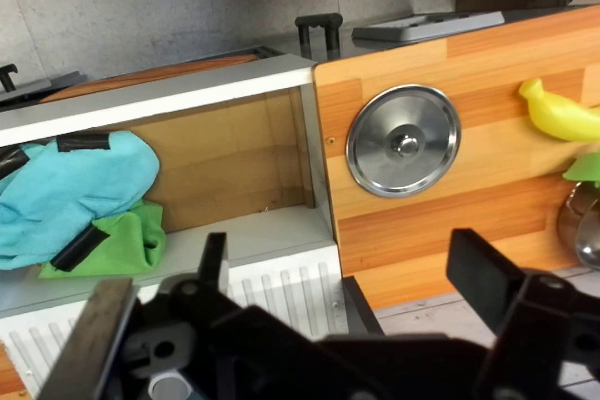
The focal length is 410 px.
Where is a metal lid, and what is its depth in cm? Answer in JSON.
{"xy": [405, 132], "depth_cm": 34.1}
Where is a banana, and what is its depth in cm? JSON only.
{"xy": [575, 123], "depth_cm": 34.6}
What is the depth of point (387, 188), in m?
0.36
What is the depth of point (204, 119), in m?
0.41
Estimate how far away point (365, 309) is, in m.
0.35
